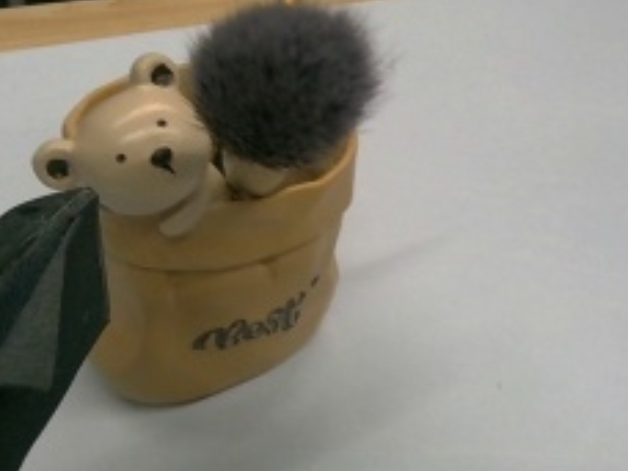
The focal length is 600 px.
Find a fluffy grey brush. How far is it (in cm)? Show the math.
Pixel: (282, 56)
Opposite edges: (285, 4), (285, 166)
Size in pixels = 166 - 4 = 162 px
Actual size ≈ 2.3 cm
Depth = focal length * actual size / size in pixels = 600 * 2.3 / 162 = 8.5 cm
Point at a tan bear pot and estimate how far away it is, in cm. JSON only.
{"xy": [221, 287], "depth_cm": 15.0}
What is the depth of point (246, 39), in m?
0.08
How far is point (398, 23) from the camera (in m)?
0.41
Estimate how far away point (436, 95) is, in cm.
34.4
